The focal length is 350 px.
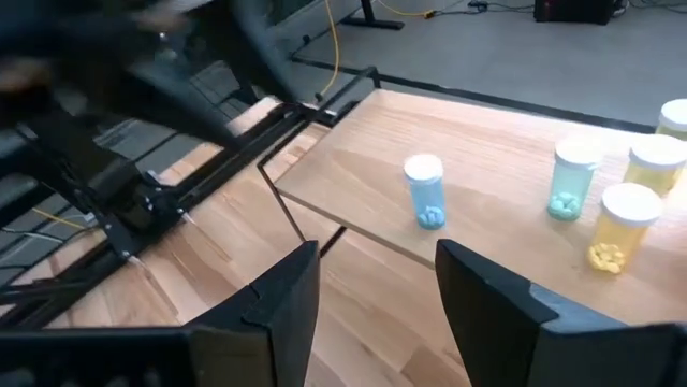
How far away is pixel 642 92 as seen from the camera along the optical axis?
1.74 m

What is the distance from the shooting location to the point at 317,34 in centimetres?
338.0

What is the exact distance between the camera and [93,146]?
49.6 cm

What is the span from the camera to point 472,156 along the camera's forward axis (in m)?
0.33

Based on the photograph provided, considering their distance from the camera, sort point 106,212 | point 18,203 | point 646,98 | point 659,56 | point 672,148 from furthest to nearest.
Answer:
1. point 659,56
2. point 646,98
3. point 18,203
4. point 106,212
5. point 672,148

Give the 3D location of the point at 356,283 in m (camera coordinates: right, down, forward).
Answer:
(0.008, 0.113, 0.440)

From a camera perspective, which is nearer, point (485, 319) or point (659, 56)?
point (485, 319)

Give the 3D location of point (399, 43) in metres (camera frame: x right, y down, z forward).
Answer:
(0.400, -1.211, 2.809)

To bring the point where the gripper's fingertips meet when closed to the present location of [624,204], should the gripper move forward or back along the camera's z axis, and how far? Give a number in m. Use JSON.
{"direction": "forward", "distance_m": 0.080}

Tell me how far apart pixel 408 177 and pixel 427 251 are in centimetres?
6.2

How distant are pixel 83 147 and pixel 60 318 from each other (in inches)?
10.80

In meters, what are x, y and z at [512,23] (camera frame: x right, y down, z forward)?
(1.196, -1.254, 2.546)

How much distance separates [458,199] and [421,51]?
2.61m

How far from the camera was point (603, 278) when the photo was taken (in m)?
0.22

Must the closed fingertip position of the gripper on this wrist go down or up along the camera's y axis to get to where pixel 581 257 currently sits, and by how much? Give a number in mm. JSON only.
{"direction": "down", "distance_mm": 25}

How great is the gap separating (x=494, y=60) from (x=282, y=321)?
8.464ft

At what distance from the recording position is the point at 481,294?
76mm

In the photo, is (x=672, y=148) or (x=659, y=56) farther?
(x=659, y=56)

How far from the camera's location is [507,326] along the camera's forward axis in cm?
6.7

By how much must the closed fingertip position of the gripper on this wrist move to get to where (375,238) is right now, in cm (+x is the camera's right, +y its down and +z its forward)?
(1.1, 2.0, 19.3)

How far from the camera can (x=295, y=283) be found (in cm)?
7.5

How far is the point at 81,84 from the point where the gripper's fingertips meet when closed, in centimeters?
17.1

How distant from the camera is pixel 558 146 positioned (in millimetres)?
229

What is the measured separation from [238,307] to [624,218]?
0.21m

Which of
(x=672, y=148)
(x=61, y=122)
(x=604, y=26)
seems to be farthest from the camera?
(x=604, y=26)

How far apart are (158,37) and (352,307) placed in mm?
340

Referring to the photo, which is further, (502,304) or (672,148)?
(672,148)
